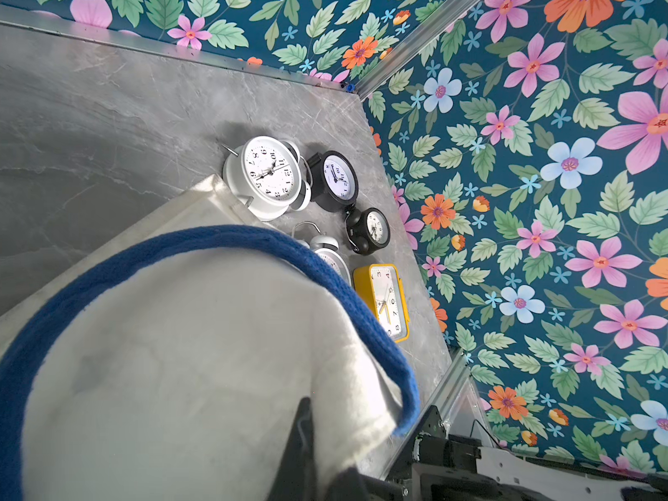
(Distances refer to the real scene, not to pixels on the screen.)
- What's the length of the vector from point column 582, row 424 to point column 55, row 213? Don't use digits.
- One hundred centimetres.
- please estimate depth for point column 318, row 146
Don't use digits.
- Fifty-eight centimetres.
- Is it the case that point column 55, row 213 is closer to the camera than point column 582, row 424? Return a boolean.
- True
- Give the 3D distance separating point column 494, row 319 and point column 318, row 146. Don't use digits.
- Fifty-seven centimetres.
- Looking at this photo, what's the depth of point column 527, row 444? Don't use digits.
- Seventy-three centimetres.
